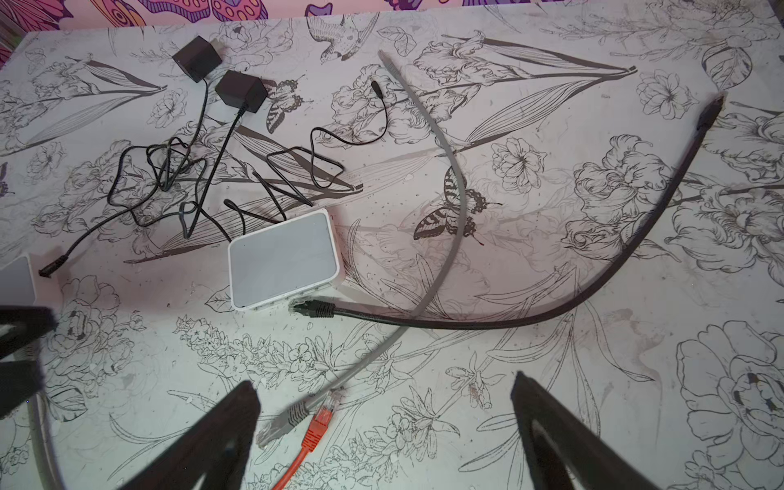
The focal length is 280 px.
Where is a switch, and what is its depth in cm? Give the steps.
Location: (283, 260)
Edges: (228, 276), (335, 245)
Span in the image = √((335 - 228)² + (276 - 245)²) = 111 px
Physical span ≈ 10.4 cm
Distance from the camera = focal length × physical span / span in the image = 280 × 10.4 / 111 = 26.2 cm
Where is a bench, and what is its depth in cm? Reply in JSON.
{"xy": [615, 382], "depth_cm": 21.4}
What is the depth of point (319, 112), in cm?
34.7
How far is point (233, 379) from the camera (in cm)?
24.8
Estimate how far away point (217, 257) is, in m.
0.293
